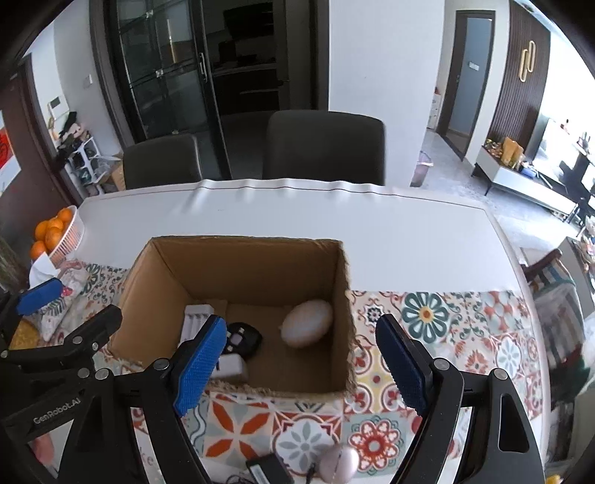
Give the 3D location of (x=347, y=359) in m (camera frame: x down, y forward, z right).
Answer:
(0.077, 0.157, 0.035)

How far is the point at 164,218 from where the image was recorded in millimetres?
489

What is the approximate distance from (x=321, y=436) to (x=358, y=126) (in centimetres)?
72.9

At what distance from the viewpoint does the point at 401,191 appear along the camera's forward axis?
51.9 cm

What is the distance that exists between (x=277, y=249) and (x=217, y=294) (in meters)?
0.154

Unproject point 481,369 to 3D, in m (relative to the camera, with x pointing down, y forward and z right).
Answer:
(0.186, 0.256, 0.298)

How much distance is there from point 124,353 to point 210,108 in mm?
1524

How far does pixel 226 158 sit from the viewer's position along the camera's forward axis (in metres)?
1.505

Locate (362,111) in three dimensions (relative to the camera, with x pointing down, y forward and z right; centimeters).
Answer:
(-81.9, 107.3, 34.8)

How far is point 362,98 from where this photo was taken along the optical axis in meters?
1.008

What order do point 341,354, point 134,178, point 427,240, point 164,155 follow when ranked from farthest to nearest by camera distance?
1. point 134,178
2. point 164,155
3. point 427,240
4. point 341,354

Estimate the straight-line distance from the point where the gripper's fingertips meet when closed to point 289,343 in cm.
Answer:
16.4

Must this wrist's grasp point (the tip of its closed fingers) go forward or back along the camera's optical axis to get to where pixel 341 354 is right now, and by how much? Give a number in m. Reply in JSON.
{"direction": "forward", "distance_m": 0.062}

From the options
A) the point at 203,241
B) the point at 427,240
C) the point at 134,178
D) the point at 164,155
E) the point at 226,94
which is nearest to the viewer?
the point at 203,241

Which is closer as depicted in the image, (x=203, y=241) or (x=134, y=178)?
(x=203, y=241)

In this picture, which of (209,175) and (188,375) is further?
(209,175)

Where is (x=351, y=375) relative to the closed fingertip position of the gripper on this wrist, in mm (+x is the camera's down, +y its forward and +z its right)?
(49, 18, 36)

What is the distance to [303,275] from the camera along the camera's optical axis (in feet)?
0.876

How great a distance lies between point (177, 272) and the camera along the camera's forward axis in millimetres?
286

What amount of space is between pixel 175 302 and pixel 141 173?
0.589 meters

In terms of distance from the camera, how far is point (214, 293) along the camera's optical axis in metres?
0.323

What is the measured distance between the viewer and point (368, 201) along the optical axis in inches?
19.53

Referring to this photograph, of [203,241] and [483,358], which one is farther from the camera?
[483,358]

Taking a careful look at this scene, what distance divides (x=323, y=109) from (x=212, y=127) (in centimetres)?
76.0

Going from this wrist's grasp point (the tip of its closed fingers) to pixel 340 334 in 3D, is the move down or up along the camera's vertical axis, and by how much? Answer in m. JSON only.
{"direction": "down", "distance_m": 0.041}

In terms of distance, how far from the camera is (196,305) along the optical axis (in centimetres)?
32.4

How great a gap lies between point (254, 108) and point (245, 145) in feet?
3.517
